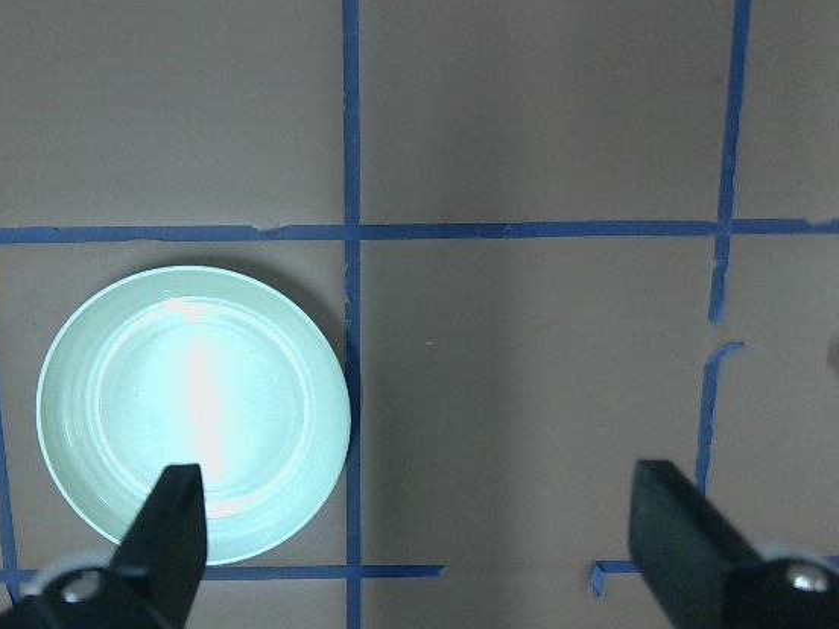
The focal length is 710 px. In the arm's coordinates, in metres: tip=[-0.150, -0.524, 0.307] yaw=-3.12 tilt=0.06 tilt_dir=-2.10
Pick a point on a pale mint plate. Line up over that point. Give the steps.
Pale mint plate: at (186, 365)
Going straight down, the gripper lands at: (377, 299)
Offset right in the image ≈ -0.125 m
Offset up in the image ≈ -0.040 m
Image right, in the arm's axes = (cos(yaw), sin(yaw)) = (cos(-3.12), sin(-3.12)) = (-1.000, -0.022)
Image up, in the arm's axes = (-sin(yaw), cos(yaw)) = (0.022, -1.000)
Move = offset right × image right + offset up × image up = -0.125 × (-1.000, -0.022) + (-0.040) × (0.022, -1.000) = (0.124, 0.043) m
Target = tip + move = (-0.150, -0.524) + (0.124, 0.043) = (-0.026, -0.481) m
Length of the move = √(0.124² + 0.043²) = 0.131 m
Lined up before the move (within 0.02 m)? 0.131 ≥ 0.02, so no
